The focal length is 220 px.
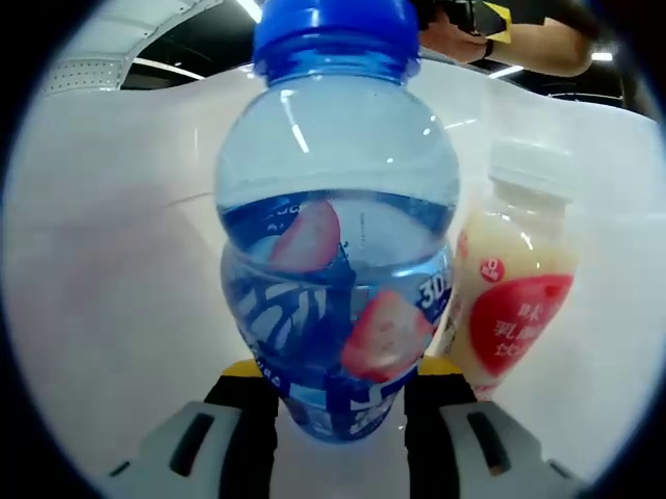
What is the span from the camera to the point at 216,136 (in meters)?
0.095

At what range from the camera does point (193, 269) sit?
10.9cm

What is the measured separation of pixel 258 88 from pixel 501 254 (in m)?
0.137

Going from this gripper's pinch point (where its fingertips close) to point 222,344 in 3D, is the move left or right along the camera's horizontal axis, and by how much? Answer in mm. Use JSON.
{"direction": "left", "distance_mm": 81}

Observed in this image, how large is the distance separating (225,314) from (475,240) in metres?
0.150

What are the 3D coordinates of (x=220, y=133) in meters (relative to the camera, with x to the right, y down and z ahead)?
(-0.066, -0.066, 0.095)

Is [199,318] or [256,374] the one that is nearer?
[256,374]

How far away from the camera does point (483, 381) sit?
82 millimetres

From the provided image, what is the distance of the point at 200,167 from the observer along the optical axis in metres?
0.100

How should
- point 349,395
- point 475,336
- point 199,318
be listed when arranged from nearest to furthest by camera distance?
point 349,395 → point 475,336 → point 199,318

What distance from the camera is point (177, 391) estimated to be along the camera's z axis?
0.079 metres

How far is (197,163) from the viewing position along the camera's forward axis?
0.321 ft

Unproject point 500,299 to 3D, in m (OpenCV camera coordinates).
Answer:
(0.059, 0.017, 0.064)

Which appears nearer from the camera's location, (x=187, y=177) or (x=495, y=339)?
(x=495, y=339)

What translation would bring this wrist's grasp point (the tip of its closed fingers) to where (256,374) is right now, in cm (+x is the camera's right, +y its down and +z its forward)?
(-3.5, 0.4, -4.2)

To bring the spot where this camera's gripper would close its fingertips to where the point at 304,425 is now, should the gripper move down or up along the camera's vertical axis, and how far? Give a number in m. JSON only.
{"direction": "down", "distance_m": 0.042}

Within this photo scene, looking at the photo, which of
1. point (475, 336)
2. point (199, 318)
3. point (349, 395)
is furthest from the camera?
point (199, 318)

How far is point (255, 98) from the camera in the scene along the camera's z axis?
8.9 cm

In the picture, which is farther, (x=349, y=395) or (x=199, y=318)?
(x=199, y=318)

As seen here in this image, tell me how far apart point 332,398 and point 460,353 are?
7.2 cm

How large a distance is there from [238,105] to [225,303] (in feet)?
0.403

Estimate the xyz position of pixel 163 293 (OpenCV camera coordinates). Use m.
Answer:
(-0.094, 0.022, 0.088)

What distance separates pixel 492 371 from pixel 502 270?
0.188 feet

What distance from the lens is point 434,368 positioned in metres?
0.084

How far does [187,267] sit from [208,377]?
7.6 centimetres

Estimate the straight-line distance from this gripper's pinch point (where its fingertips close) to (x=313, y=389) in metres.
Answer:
0.068

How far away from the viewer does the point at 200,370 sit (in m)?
0.105
